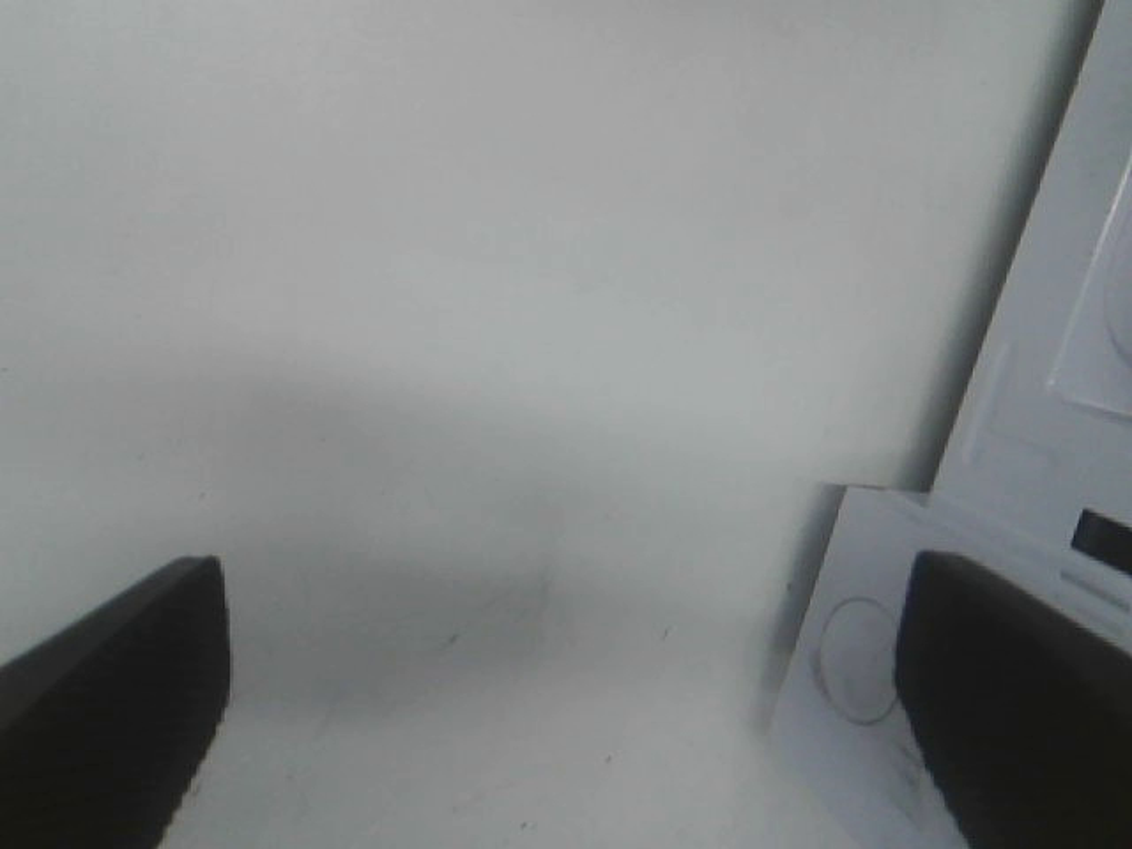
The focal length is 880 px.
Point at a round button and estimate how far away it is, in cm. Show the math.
Location: (858, 637)
Opposite edges: (856, 598), (856, 722)
Size in pixels = 722 - 598 = 124 px
Physical size: about 3.7 cm
Distance = focal length * physical size / size in pixels = 880 * 3.7 / 124 = 26.3 cm
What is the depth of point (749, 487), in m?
0.303
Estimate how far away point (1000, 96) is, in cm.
29.9
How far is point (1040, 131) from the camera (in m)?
0.307
